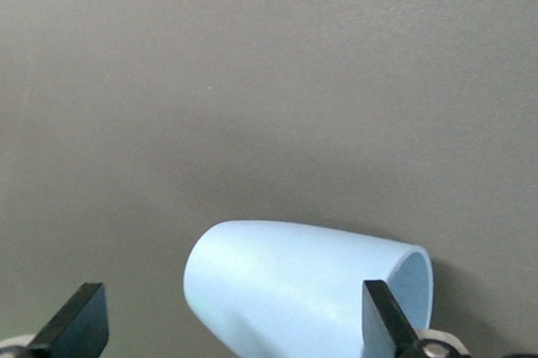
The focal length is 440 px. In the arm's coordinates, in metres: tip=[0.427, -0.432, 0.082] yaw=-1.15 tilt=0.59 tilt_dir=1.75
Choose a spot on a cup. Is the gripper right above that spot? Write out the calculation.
Cup: pixel (295, 303)
Where the gripper would land: (264, 296)
Error right in the image: about 0.014 m
Error up in the image: about 0.000 m
Image right, in the arm's axes = (cos(yaw), sin(yaw)) = (cos(-1.15), sin(-1.15)) = (0.408, -0.913)
Image up, in the arm's axes = (-sin(yaw), cos(yaw)) = (0.913, 0.408)
Move = error right * image right + error up * image up = 0.014 * (0.408, -0.913) + 0.000 * (0.913, 0.408) = (0.006, -0.013) m
Target = tip + move = (0.427, -0.432) + (0.006, -0.013) = (0.433, -0.445) m
Length of the move = sqrt(0.006^2 + (-0.013)^2) = 0.014 m
Lined up (within 0.02 m)? 0.014 < 0.02, so yes
